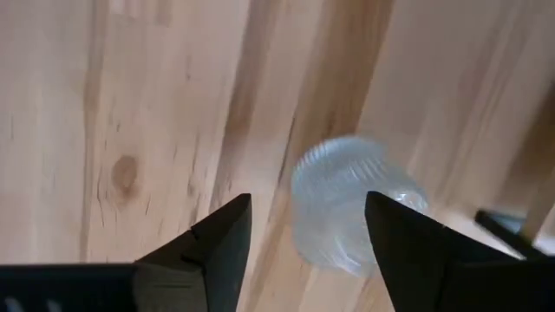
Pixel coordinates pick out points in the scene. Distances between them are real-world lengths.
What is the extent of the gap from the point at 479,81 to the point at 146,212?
253 mm

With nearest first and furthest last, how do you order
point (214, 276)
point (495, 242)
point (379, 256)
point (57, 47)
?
point (214, 276), point (379, 256), point (57, 47), point (495, 242)

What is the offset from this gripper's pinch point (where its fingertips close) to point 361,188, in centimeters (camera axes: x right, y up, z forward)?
(4.6, -0.5, 9.4)

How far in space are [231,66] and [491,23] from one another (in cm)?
16.8

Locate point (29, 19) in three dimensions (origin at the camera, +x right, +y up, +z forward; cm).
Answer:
(-16.2, 8.7, 17.9)

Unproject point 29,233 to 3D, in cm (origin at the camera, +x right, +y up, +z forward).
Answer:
(-19.8, -6.0, 21.7)

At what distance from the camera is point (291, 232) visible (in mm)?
214

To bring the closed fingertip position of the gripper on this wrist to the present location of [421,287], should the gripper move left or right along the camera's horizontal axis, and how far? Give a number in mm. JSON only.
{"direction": "right", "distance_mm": 24}

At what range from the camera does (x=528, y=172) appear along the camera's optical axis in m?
0.200

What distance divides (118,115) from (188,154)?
0.055 metres

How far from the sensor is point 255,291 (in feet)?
0.748

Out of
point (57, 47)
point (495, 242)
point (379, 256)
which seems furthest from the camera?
point (495, 242)

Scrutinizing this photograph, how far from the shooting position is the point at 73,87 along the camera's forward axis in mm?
189

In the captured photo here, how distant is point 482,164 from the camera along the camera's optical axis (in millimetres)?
199

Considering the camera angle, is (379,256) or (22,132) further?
(22,132)

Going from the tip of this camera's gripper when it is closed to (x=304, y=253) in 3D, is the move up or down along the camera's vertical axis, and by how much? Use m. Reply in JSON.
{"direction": "down", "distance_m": 0.057}

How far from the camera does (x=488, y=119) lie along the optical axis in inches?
7.51

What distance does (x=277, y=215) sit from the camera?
211mm

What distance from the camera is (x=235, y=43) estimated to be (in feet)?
0.594

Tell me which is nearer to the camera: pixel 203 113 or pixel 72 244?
pixel 203 113

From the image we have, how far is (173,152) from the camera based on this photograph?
0.200m

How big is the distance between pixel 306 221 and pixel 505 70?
168 millimetres

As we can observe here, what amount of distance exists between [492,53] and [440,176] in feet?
0.285

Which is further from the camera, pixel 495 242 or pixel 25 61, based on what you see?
pixel 495 242

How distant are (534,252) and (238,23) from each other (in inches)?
8.84

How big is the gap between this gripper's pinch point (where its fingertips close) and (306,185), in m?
0.095

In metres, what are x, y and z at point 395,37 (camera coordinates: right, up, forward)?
(0.071, 0.076, 0.179)
